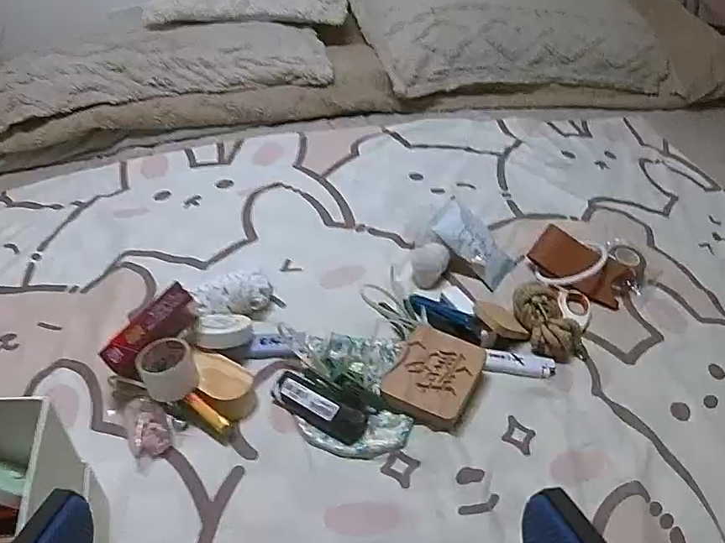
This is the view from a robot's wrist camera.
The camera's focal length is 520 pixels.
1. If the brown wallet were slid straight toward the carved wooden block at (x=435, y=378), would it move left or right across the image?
Left.
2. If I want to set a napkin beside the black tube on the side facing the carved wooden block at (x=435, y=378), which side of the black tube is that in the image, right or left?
Right.
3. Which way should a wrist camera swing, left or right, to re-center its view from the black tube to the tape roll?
Left.
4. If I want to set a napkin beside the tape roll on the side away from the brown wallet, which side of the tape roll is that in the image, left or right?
Left.
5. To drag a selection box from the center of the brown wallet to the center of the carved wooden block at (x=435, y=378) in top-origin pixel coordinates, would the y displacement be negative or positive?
Positive.
